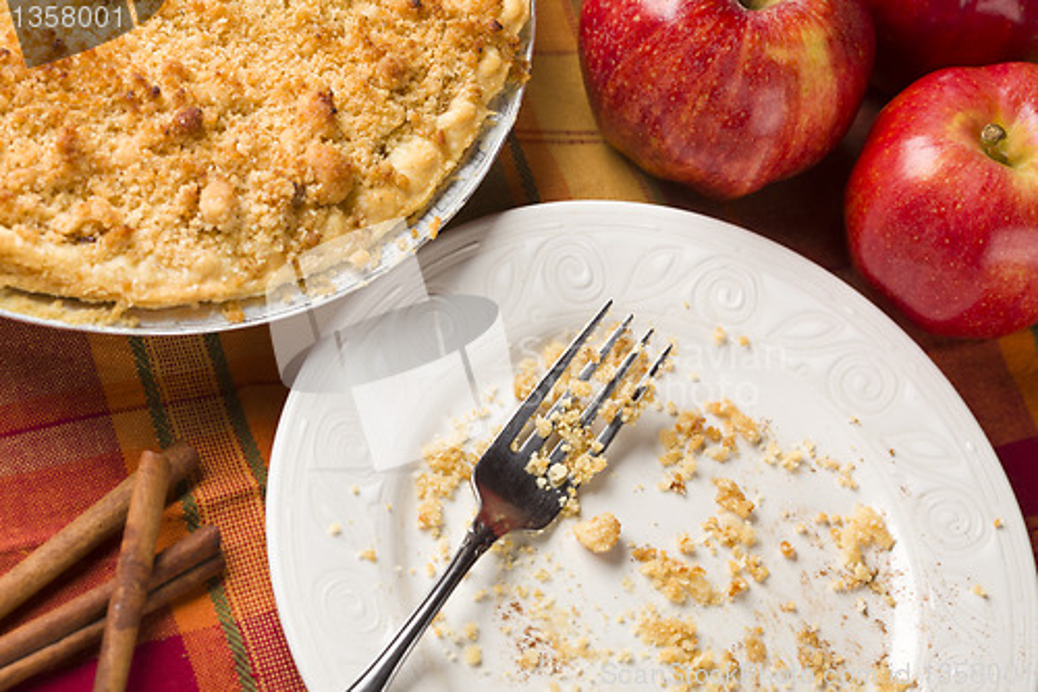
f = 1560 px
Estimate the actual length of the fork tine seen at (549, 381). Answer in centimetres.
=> 5.2
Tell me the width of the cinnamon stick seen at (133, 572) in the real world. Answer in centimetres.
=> 0.9
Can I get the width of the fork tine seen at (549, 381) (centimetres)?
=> 0.3
